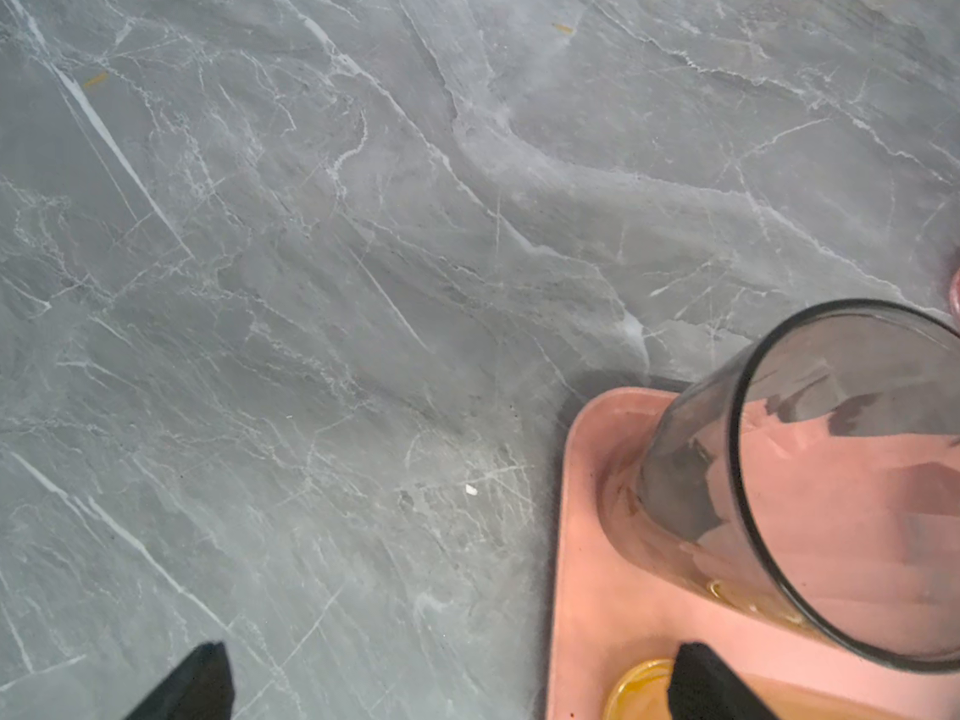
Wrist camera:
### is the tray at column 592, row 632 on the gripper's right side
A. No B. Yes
B. Yes

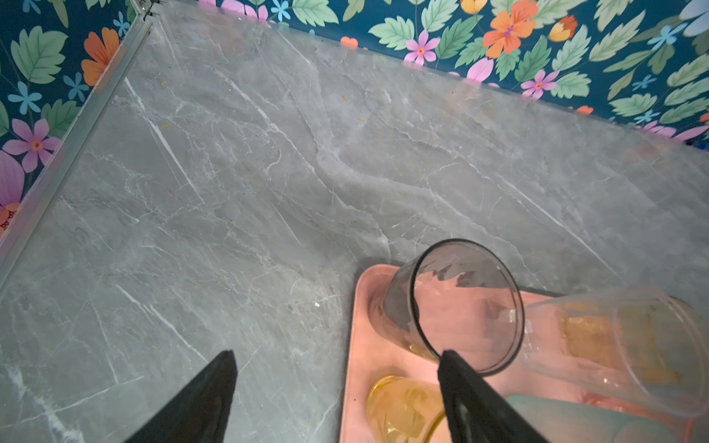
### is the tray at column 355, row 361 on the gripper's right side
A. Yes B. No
A. Yes

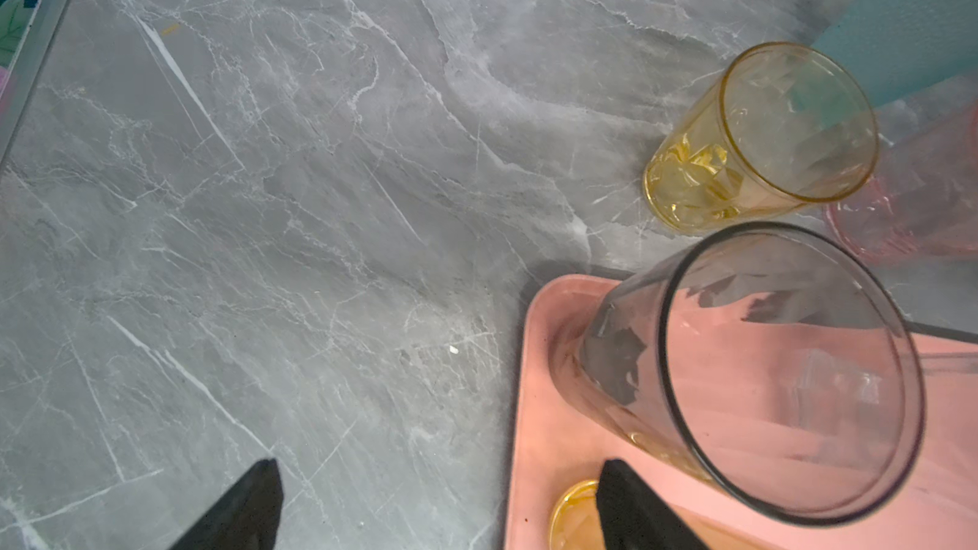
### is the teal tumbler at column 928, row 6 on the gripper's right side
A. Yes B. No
A. Yes

